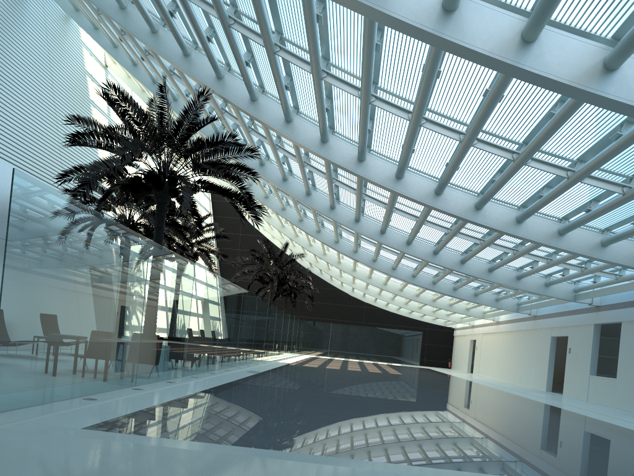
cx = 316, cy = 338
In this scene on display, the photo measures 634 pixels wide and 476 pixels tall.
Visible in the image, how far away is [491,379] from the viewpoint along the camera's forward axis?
29.0 meters

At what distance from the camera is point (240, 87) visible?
12.5 m

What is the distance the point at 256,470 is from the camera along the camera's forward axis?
452cm

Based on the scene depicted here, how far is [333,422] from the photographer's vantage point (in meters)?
7.98

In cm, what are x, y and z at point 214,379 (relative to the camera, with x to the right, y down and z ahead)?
(-248, 98, 1306)

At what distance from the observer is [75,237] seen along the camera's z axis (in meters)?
7.13

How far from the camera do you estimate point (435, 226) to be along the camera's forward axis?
15.3 meters

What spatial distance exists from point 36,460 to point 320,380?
41.1 feet

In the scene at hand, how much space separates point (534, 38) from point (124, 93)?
941 cm

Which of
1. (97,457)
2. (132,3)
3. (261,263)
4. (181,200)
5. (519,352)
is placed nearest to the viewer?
(97,457)

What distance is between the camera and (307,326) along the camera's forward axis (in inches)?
1655

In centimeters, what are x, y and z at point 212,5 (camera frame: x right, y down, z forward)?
(-184, -587, 951)

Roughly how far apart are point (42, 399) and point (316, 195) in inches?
530

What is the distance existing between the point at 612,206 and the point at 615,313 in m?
8.30

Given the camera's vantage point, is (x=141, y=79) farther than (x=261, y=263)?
No

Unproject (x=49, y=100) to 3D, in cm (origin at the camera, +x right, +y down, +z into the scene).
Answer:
(-970, -862, 1959)

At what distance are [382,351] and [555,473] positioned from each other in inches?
1415

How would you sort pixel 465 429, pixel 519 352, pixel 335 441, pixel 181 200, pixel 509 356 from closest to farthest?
pixel 335 441 < pixel 465 429 < pixel 181 200 < pixel 519 352 < pixel 509 356

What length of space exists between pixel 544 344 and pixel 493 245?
9168 millimetres

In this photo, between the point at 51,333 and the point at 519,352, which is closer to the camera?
the point at 51,333

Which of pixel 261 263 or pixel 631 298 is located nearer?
pixel 631 298

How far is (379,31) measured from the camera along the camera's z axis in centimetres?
776

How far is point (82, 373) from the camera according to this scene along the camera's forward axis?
7.69 metres
